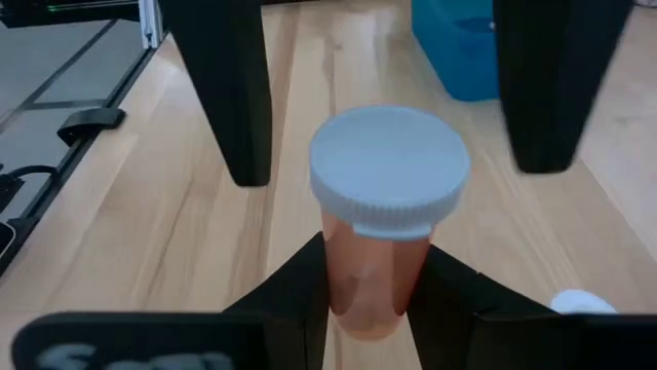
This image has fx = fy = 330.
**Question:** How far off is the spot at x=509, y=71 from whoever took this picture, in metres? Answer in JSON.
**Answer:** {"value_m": 0.063}

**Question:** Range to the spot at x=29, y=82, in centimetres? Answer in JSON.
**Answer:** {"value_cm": 208.2}

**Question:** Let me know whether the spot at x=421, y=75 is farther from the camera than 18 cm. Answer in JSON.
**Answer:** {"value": true}

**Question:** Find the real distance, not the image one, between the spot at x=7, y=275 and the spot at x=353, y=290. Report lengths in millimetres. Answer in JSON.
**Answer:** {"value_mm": 270}

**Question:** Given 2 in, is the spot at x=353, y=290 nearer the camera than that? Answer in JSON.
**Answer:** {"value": false}

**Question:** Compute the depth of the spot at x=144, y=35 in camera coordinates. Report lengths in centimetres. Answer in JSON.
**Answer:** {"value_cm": 43.5}

